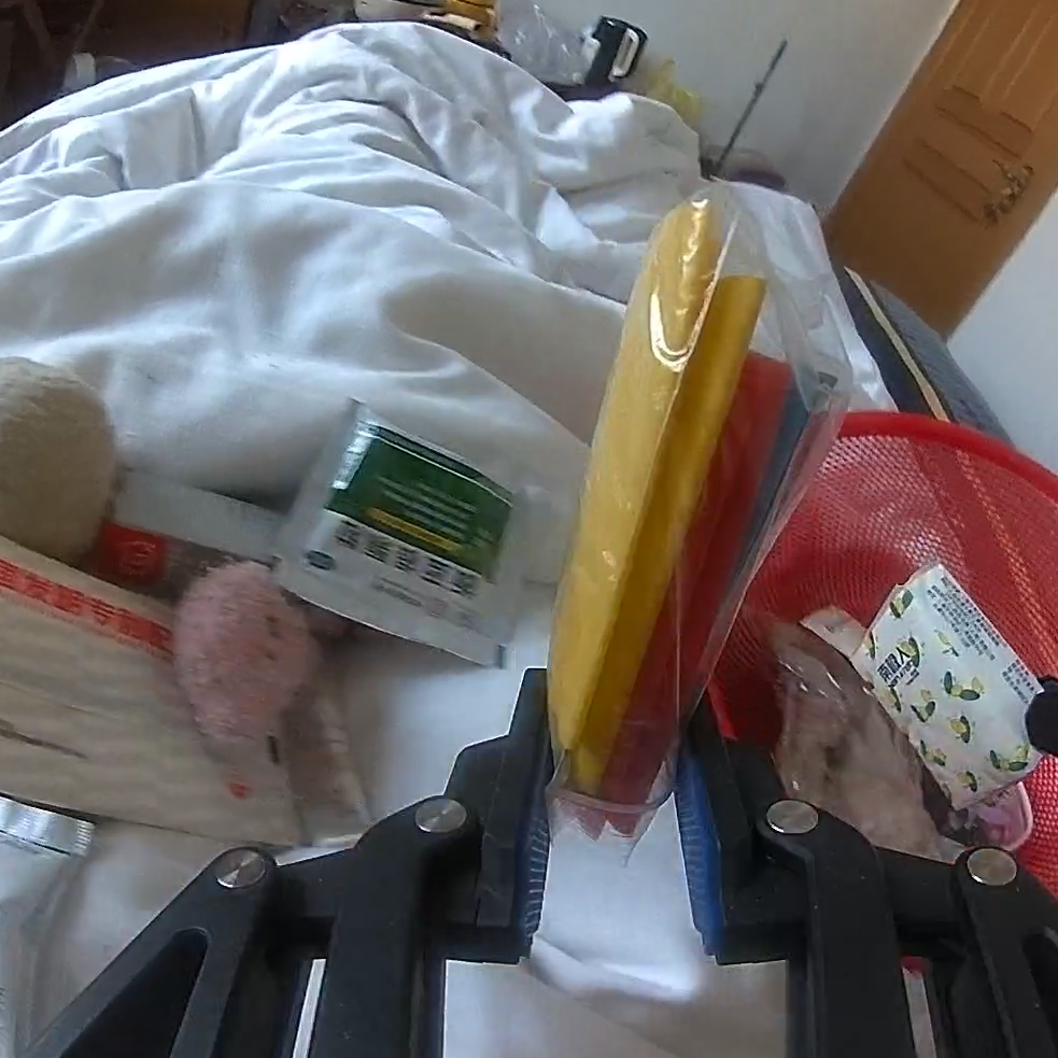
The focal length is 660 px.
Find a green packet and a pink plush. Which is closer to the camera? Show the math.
Green packet: pixel (401, 538), depth ≈ 21.5 cm
Pink plush: pixel (245, 650), depth ≈ 15.8 cm
Compare the depths: 15.8 < 21.5
Answer: pink plush
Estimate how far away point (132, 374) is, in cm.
18.9
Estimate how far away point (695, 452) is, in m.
0.08
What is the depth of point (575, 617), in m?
0.10
